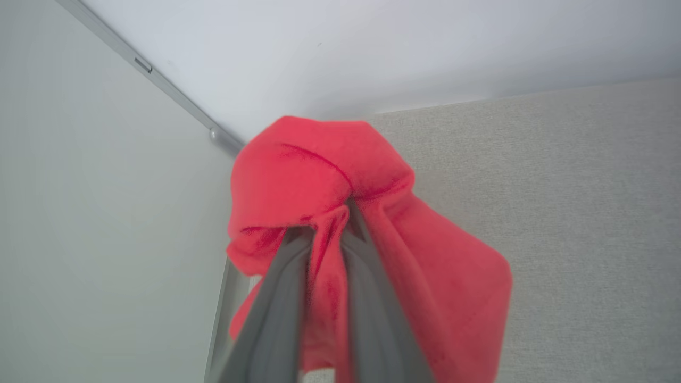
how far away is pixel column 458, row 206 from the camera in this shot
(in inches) 12.8
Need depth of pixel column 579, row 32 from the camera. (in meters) 0.414
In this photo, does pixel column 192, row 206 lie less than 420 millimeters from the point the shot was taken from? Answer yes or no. No
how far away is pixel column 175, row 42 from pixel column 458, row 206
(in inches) 22.1
